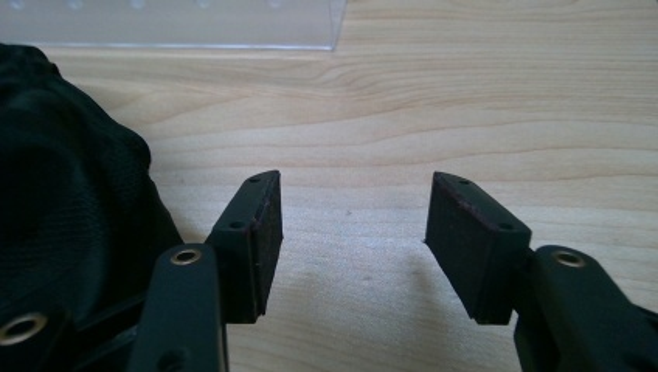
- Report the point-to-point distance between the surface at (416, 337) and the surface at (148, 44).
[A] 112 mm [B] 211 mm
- [B] 211 mm
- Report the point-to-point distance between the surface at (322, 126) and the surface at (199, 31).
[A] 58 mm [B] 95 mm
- [B] 95 mm
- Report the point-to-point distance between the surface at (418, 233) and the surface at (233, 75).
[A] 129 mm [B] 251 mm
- [A] 129 mm
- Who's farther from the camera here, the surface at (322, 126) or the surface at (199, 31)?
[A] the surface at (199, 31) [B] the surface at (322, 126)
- [A] the surface at (199, 31)
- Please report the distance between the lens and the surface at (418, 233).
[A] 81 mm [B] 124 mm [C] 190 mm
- [B] 124 mm
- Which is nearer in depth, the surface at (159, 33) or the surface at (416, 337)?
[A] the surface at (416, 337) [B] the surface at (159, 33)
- [A] the surface at (416, 337)
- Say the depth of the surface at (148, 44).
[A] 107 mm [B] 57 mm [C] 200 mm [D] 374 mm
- [C] 200 mm
